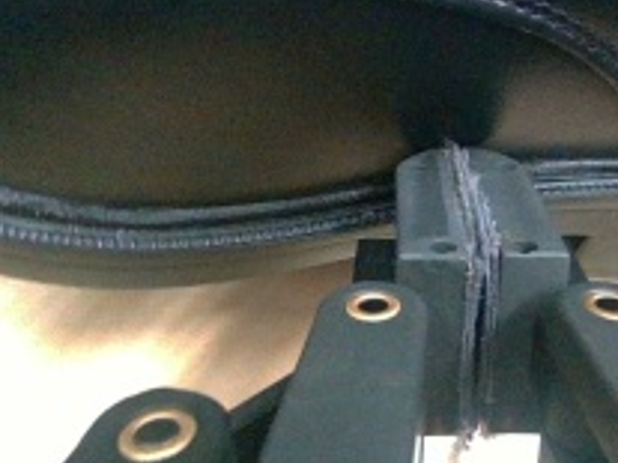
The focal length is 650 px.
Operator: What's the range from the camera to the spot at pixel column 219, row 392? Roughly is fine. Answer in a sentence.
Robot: From where the picture was taken, the spot at pixel column 219, row 392 is about 15 centimeters away.
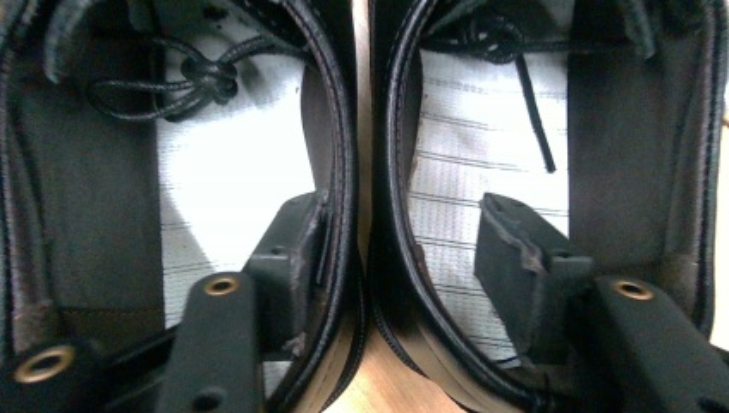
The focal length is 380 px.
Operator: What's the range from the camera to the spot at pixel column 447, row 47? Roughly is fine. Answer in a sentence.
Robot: From where the picture was taken, the spot at pixel column 447, row 47 is about 17 centimeters away.
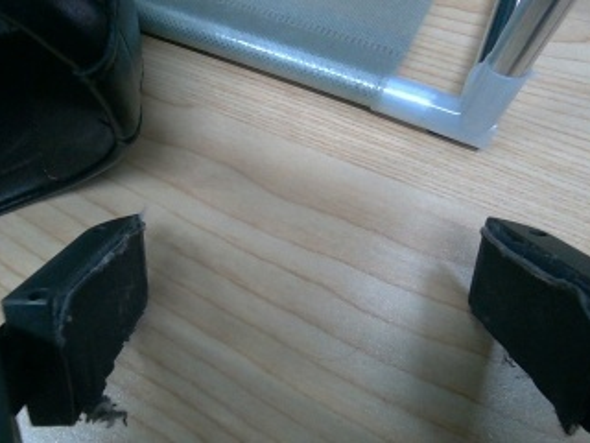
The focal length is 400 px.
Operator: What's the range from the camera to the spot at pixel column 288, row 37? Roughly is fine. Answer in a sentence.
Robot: From where the picture was taken, the spot at pixel column 288, row 37 is about 14 centimeters away.
